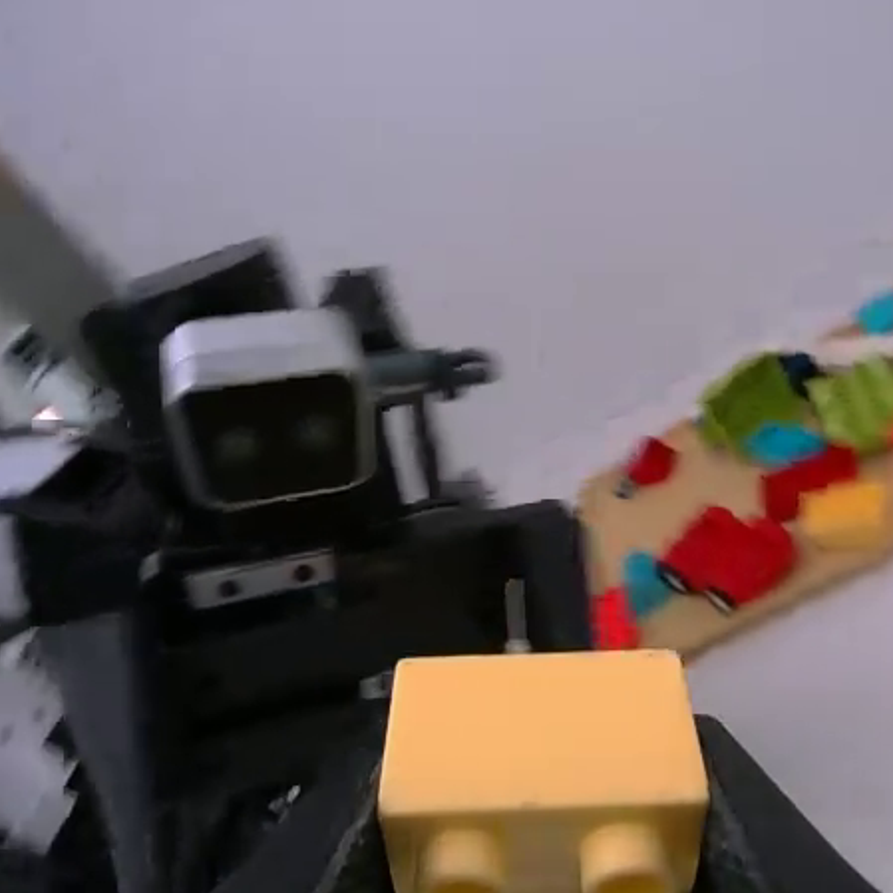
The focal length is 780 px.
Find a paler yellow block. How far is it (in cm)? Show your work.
Position in the image: (543, 790)
Opposite edges: (378, 797), (707, 797)
Size in pixels = 707 − 378 = 329 px
True size ≈ 3.1 cm
Distance = focal length × true size ÷ size in pixels = 780 × 3.1 ÷ 329 = 7.3 cm
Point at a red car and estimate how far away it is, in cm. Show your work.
Position in the image: (728, 557)
Opposite edges: (697, 591), (769, 519)
Size in pixels = √((769 − 697)² + (591 − 519)²) = 102 px
True size ≈ 6.4 cm
Distance = focal length × true size ÷ size in pixels = 780 × 6.4 ÷ 102 = 48.9 cm
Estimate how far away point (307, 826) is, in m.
0.067
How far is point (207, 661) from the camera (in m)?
0.211
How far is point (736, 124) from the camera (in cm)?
70.5
